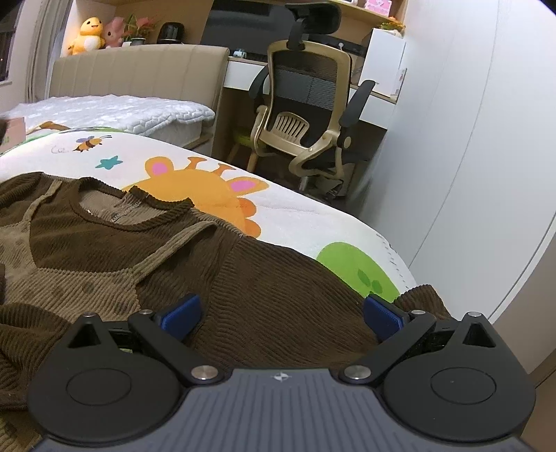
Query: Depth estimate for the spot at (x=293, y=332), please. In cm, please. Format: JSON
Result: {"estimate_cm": 15.0}
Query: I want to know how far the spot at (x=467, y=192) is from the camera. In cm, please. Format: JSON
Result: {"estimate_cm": 53.8}
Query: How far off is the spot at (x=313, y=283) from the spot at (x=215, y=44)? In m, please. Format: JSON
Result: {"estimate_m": 1.739}
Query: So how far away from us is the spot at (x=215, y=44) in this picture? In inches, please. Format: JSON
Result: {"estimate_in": 50.7}
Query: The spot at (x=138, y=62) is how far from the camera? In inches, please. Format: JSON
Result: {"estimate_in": 41.1}
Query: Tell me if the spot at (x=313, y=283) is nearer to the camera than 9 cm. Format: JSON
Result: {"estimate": false}
